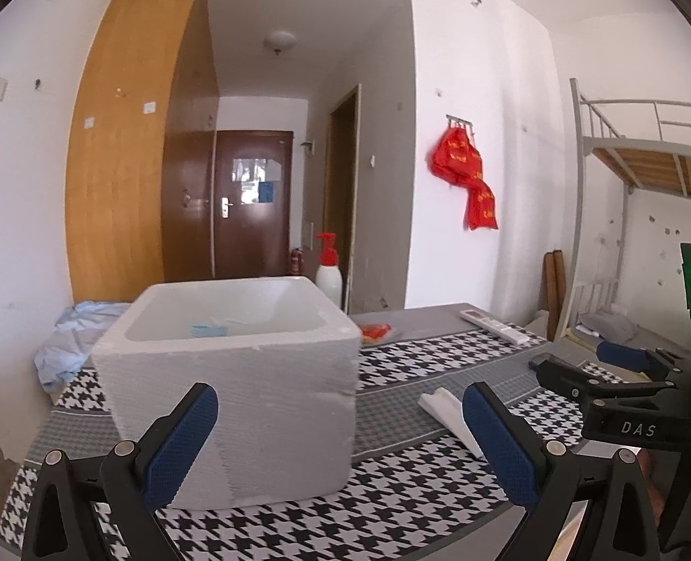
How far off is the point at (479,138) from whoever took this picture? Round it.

Estimated at 60 in.

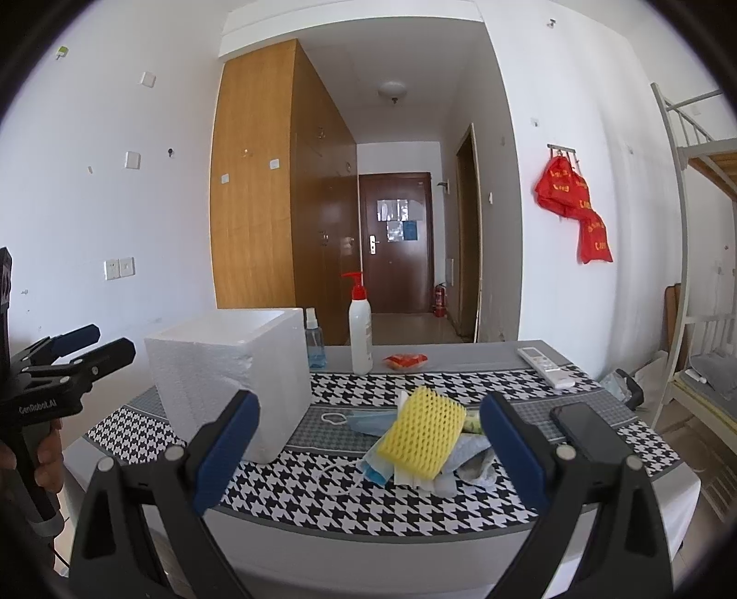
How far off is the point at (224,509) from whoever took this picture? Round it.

Estimated at 8 in.

